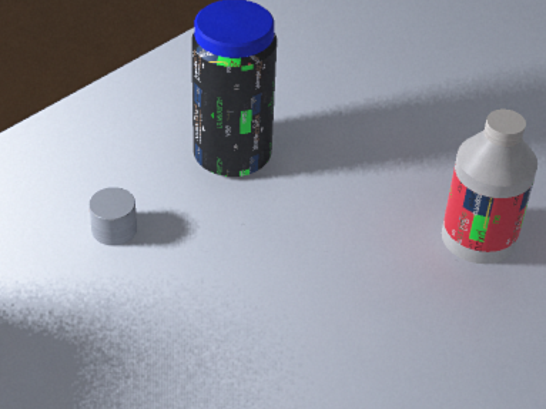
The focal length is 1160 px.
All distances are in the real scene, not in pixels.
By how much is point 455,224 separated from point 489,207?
42 millimetres

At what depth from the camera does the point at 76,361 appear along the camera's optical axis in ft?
2.979

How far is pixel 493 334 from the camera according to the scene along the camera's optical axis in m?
0.946

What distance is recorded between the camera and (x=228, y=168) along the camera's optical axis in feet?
3.447

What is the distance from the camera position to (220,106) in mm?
1001

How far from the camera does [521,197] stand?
0.953 metres

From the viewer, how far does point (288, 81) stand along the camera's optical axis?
1.167 meters

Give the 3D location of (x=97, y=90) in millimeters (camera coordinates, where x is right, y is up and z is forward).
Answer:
(-174, 113, 1149)

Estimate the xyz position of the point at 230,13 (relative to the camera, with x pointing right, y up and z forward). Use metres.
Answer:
(-0.036, 0.162, 0.989)

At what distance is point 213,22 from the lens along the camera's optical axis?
0.980 m

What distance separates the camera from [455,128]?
112.4 centimetres

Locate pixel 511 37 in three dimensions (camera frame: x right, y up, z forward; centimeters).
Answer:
(24.4, 17.2, 122.9)

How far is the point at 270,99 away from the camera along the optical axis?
102.0 centimetres
